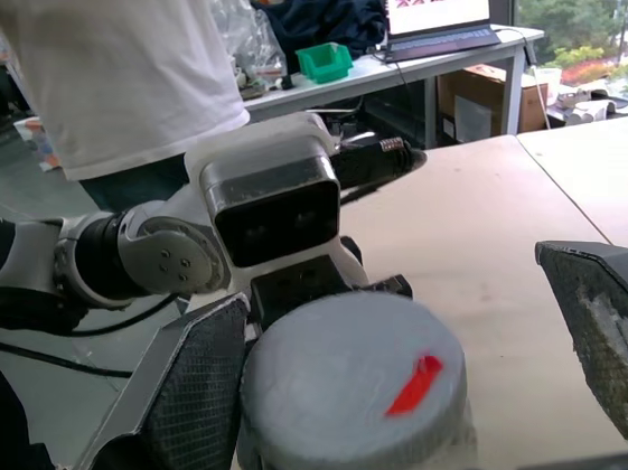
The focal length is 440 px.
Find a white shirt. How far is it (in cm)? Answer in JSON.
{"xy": [134, 65], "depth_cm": 83.2}
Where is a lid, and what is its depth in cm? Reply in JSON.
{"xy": [353, 384], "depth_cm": 8.5}
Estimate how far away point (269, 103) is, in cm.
109.9
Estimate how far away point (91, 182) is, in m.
0.881
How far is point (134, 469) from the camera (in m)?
0.060
